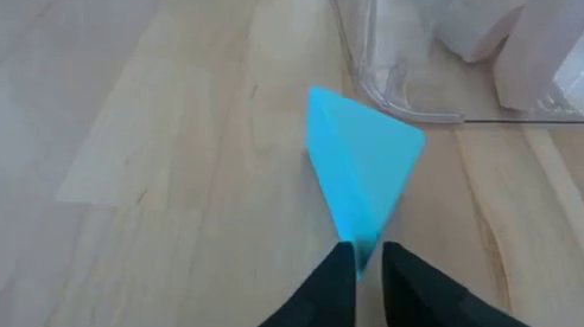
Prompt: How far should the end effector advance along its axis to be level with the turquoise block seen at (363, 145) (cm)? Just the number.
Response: 1.2

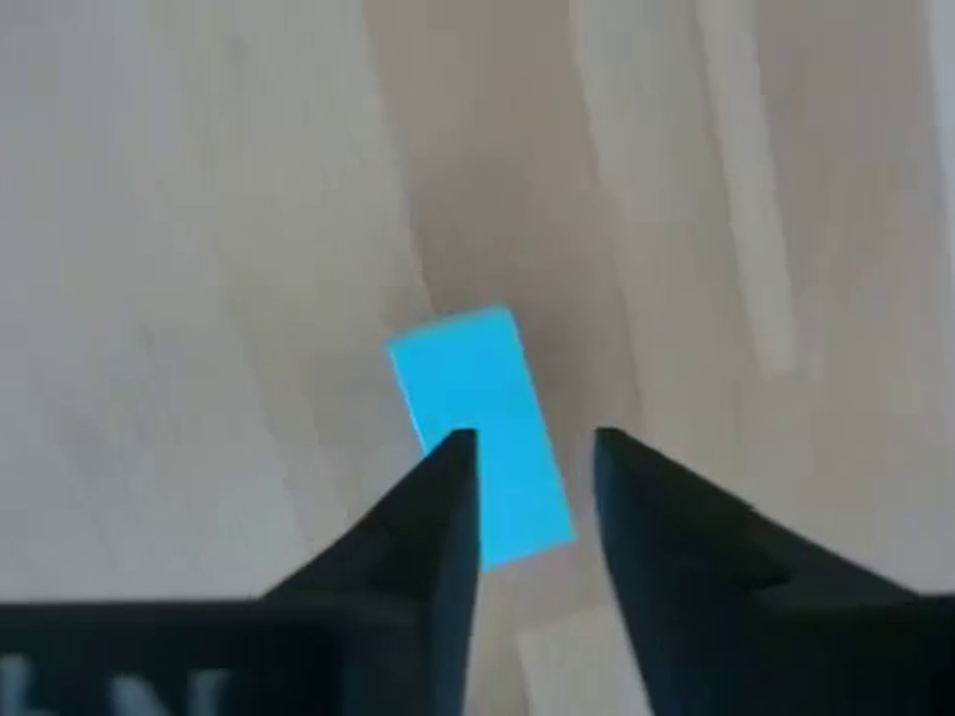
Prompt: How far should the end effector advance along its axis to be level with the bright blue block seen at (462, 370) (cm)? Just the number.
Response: 2.9

